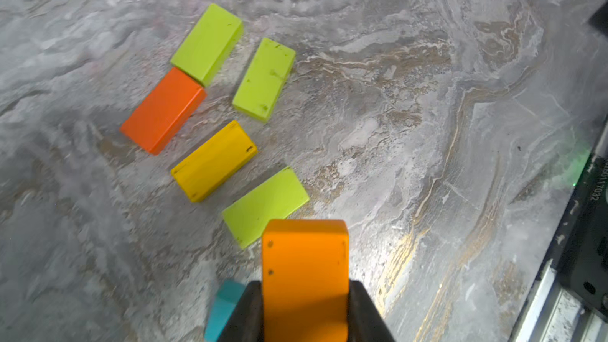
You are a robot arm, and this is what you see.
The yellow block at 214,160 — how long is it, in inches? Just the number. 2.3
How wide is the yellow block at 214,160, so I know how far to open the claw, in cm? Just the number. 3.0
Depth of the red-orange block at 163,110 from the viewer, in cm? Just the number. 19.4
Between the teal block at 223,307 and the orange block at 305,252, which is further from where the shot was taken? teal block
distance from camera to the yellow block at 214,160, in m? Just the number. 0.191
